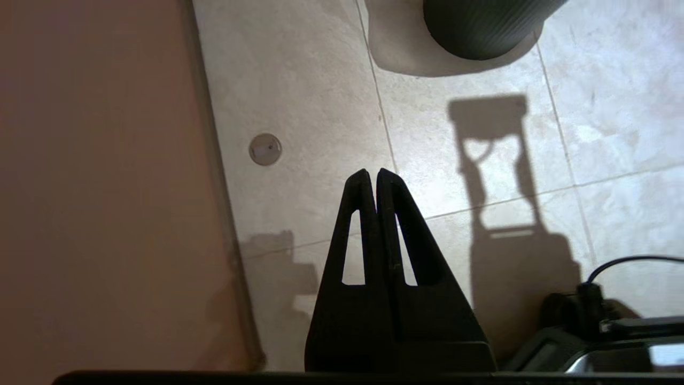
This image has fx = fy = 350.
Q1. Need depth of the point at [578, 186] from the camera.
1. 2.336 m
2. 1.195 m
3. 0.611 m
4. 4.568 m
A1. 3. 0.611 m

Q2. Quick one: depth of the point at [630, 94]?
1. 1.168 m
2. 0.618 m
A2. 2. 0.618 m

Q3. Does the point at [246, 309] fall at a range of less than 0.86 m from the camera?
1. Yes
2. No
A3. 1. Yes

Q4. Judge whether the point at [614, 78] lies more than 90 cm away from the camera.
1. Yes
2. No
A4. 2. No

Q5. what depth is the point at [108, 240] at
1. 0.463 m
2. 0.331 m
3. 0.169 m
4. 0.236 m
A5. 2. 0.331 m

